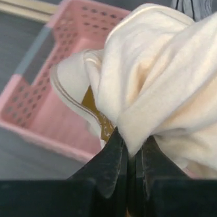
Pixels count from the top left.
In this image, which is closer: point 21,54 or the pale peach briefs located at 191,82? pale peach briefs located at 191,82
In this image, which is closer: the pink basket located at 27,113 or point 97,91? point 97,91
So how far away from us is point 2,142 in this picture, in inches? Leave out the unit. 16.2
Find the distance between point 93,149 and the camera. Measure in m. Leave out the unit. 0.396
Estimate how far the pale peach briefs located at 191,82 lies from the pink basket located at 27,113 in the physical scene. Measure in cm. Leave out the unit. 31.2
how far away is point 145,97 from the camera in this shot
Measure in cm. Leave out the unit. 11.9
